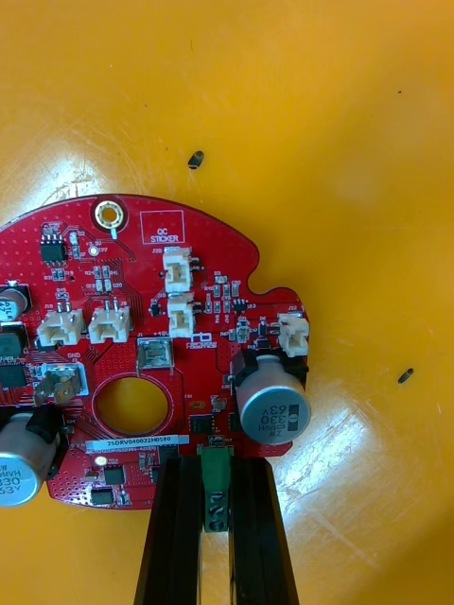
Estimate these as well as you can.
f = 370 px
Query: Which way, left or right, should the silver cylinder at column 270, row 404 be dragged across the image to reach the circuit board at column 78, row 299? Return JSON.
Result: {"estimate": "left"}
Query: Which direction on screen, down or up, brings the circuit board at column 78, row 299 to the silver cylinder? Return JSON.
Result: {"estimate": "down"}
